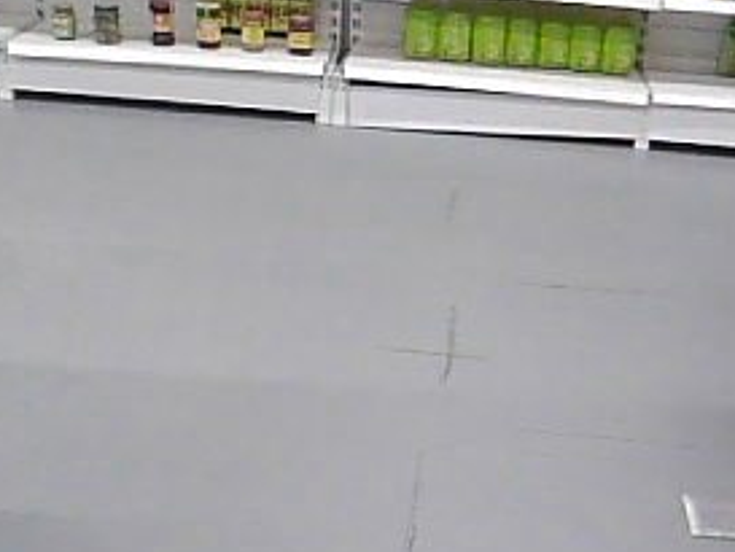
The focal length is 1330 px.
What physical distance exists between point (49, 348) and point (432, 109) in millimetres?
1791

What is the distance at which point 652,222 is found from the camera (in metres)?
3.29

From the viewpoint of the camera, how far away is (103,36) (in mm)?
4045

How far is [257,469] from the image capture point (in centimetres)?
207.4

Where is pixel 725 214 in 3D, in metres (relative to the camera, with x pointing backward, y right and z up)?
(-3.391, 0.919, 0.162)

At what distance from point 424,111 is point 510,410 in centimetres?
182.3

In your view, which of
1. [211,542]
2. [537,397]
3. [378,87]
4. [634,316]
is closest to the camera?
[211,542]

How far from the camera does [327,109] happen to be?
3.99m

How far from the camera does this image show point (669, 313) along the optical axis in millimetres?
2740

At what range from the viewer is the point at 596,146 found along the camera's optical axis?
3925 mm

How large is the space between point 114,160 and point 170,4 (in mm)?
676

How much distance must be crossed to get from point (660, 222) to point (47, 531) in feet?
6.22

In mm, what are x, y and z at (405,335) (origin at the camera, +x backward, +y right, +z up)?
(-2580, 71, -115)

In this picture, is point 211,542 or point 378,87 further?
point 378,87

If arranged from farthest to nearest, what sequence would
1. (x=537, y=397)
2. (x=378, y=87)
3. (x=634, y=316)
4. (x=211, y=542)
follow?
(x=378, y=87) → (x=634, y=316) → (x=537, y=397) → (x=211, y=542)

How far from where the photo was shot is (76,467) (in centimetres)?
206.4

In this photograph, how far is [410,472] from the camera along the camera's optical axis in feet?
6.83

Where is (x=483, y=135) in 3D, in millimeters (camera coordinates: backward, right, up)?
(-3954, 339, 412)

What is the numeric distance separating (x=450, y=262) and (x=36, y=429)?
43.35 inches

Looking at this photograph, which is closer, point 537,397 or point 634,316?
point 537,397

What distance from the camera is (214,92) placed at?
4.01 m

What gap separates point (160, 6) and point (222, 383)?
195.0cm
